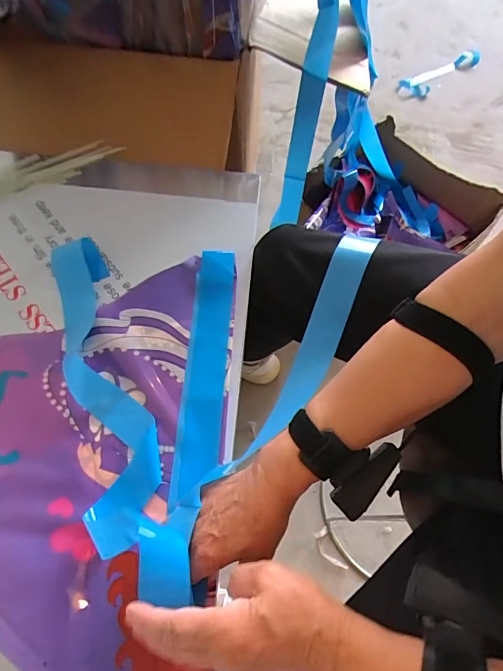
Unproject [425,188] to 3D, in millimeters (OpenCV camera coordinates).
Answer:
(442, -370, 1052)

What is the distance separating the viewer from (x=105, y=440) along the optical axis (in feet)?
1.365

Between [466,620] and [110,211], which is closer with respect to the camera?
[466,620]

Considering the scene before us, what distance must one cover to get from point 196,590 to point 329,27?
0.706m

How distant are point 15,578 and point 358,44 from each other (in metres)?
0.885

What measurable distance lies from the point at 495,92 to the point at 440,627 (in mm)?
1529

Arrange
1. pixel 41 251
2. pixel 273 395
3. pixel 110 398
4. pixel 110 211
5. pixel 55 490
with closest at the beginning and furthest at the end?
pixel 55 490, pixel 110 398, pixel 41 251, pixel 110 211, pixel 273 395

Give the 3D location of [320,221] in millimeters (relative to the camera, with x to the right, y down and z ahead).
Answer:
(145, -236, 867)

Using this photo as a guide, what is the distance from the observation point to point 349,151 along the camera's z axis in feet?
3.185

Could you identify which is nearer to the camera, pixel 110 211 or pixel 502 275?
pixel 502 275

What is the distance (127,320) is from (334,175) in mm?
706

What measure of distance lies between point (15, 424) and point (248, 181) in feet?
1.393

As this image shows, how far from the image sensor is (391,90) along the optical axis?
1.271 metres

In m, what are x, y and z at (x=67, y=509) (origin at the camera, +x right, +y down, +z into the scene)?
(-0.176, 0.168, 0.384)

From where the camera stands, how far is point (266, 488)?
0.323m

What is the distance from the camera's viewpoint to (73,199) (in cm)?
55.6

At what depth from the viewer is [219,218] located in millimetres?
582

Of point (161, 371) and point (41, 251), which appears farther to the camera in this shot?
point (41, 251)

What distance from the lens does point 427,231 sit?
3.267 ft

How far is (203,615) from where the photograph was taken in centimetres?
26.3

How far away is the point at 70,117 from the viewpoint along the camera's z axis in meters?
0.714

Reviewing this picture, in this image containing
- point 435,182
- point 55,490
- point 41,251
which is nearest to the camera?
point 55,490

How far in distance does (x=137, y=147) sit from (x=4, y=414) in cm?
56.7
